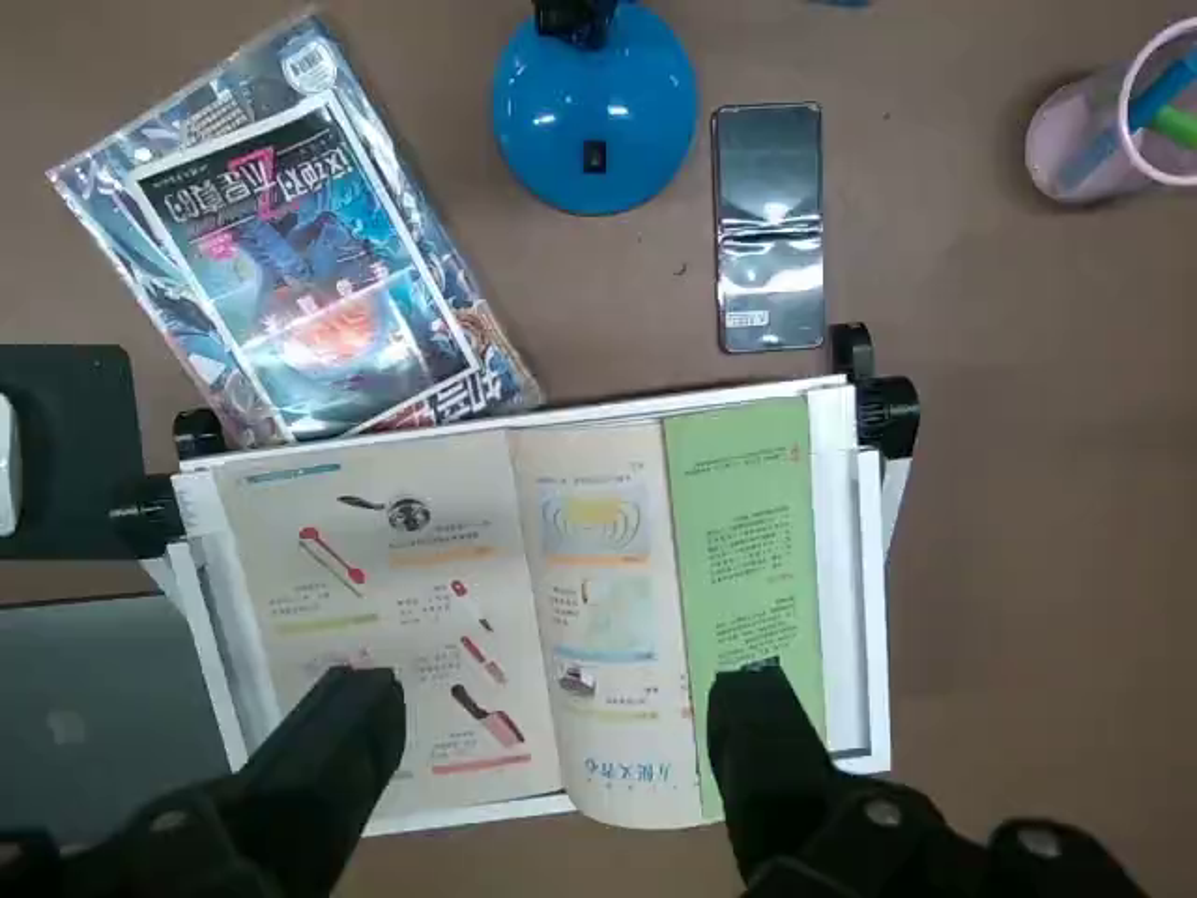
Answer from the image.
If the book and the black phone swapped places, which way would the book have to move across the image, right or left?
right
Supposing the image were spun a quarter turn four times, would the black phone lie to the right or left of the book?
right
